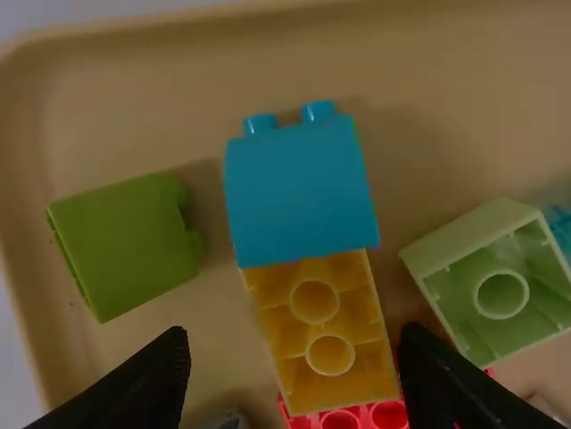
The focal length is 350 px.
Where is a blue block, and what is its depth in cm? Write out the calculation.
Pixel: (296, 187)
Opposite edges: (226, 196), (364, 170)
Size in the image = sqrt((364 - 226)**2 + (196 - 170)**2) = 140 px
Real size ~ 3.3 cm
Depth = focal length * real size / size in the image = 350 * 3.3 / 140 = 8.2 cm
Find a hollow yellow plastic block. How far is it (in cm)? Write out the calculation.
Pixel: (322, 323)
Opposite edges: (269, 346), (382, 318)
Size in the image = sqrt((382 - 269)**2 + (346 - 318)**2) = 116 px
Real size ~ 3.3 cm
Depth = focal length * real size / size in the image = 350 * 3.3 / 116 = 10.0 cm
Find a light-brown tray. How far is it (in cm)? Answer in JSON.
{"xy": [455, 88], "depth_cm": 10.1}
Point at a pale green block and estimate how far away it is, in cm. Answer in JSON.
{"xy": [491, 272], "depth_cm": 9.0}
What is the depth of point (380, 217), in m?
0.111
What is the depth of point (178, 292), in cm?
12.4
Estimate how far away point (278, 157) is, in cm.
8.4
